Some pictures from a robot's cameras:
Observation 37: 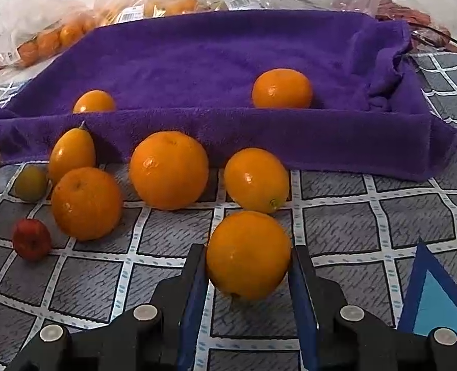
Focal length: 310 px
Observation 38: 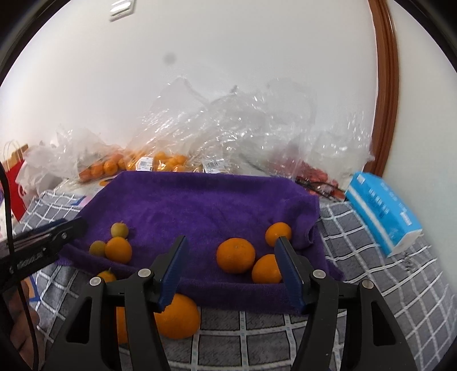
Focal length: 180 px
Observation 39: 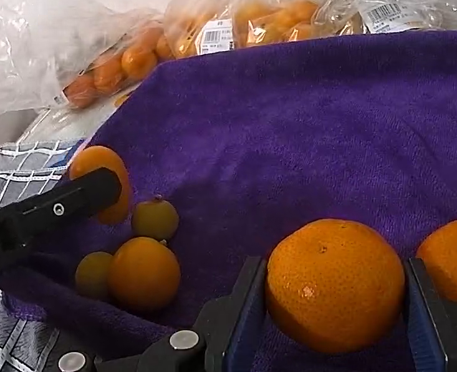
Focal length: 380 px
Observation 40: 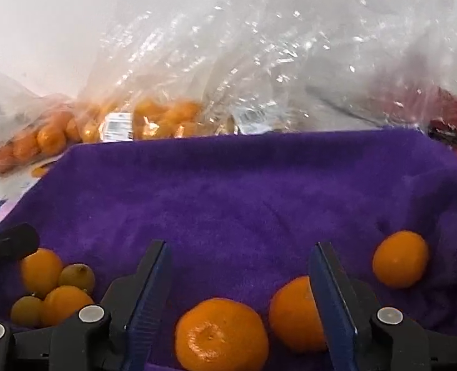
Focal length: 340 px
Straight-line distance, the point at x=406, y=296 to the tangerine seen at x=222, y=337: 0.10m.
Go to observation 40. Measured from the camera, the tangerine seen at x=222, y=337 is 0.14m away.
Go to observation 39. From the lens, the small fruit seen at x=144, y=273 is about 0.16m away.
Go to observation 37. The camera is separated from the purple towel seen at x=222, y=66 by 0.28m.
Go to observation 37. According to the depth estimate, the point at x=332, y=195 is 0.16m from the camera.
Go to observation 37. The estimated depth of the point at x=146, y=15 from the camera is 0.36m.
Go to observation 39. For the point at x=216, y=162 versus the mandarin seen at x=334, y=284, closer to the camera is the mandarin seen at x=334, y=284.
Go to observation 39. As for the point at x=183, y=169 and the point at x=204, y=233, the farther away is the point at x=183, y=169.
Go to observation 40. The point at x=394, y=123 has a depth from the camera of 0.27m.
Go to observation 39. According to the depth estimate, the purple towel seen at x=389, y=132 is 0.19m from the camera.
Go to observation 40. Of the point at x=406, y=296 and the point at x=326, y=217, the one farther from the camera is the point at x=326, y=217.
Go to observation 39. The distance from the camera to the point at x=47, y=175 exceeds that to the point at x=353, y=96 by 0.11m.
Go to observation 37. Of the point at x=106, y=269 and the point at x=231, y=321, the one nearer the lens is the point at x=231, y=321.
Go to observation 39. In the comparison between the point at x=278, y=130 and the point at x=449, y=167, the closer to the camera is the point at x=449, y=167.
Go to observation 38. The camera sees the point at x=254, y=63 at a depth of 0.33m.
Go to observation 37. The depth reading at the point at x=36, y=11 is 0.33m.
